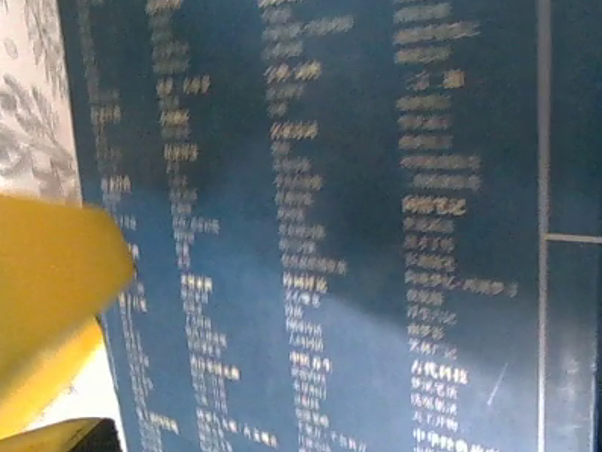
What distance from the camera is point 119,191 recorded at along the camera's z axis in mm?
151

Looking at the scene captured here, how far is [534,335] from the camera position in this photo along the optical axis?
0.092m

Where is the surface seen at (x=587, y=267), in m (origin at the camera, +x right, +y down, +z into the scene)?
(0.043, 0.006, 0.085)

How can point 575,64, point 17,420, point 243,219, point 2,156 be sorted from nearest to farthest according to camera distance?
point 575,64, point 243,219, point 17,420, point 2,156

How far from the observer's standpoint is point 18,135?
20.9 cm

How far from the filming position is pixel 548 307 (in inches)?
3.53

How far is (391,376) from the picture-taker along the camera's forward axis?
10.9 centimetres

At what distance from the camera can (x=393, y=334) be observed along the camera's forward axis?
0.351 ft

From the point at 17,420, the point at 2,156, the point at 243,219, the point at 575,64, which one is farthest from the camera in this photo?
the point at 2,156

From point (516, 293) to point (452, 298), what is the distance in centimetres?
1.1

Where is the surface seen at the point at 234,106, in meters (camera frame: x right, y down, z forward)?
(-0.013, -0.024, 0.121)

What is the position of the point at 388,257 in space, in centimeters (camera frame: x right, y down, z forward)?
(1.6, 0.5, 10.5)

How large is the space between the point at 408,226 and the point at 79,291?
0.057 meters

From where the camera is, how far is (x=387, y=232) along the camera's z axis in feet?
0.342

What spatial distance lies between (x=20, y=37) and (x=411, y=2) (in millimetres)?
149

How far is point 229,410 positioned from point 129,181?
5.9cm

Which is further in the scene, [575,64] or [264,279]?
[264,279]

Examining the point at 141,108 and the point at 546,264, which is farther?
the point at 141,108

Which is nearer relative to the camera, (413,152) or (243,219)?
(413,152)

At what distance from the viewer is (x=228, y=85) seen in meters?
0.122

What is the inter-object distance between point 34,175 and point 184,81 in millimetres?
103

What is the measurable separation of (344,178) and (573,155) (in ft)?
0.131

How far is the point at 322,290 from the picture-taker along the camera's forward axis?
0.377ft
